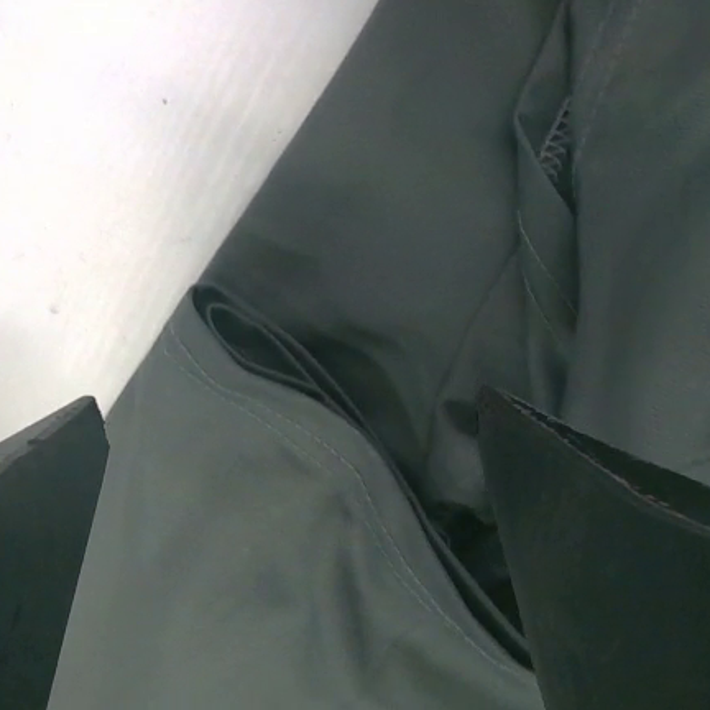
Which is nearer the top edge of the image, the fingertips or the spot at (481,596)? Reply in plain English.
The fingertips are closer to the top edge than the spot at (481,596).
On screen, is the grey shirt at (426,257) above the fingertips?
Yes.
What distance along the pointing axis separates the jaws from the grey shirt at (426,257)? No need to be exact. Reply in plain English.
Roughly 0.06 m.
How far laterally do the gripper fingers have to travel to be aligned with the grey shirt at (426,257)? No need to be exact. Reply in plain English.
Should be 0.04 m to the right.
